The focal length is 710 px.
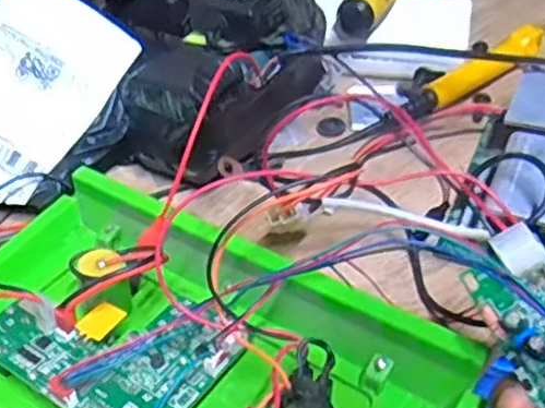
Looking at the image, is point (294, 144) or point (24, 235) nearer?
point (24, 235)

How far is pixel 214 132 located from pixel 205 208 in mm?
55

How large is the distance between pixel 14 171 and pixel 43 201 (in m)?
0.03

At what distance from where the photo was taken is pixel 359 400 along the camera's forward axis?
12.96 inches

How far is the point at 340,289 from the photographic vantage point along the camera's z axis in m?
0.34

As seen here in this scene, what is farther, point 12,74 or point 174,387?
point 12,74

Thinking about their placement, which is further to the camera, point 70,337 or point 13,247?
point 13,247

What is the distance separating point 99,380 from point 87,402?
0.01 metres

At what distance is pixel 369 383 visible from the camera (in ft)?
1.09

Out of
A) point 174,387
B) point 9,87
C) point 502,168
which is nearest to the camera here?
point 174,387

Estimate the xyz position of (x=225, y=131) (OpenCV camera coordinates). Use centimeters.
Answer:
(-2.9, -4.3, 42.6)

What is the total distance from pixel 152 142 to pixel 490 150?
219 mm

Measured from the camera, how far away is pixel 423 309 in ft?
1.27

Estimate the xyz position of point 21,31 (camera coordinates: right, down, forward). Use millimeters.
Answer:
(-167, -115, 459)

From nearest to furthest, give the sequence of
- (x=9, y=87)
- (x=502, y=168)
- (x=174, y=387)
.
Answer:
(x=174, y=387), (x=502, y=168), (x=9, y=87)

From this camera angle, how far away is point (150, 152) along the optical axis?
453 millimetres

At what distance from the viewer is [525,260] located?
1.000 ft

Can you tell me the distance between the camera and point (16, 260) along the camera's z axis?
41.5 centimetres

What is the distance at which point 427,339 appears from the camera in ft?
1.07

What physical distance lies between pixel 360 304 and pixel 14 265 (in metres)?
0.21

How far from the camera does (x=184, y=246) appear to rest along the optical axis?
0.39m

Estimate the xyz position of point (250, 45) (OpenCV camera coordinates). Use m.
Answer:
(-0.015, -0.098, 0.447)

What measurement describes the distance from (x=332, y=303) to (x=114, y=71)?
22.6 cm
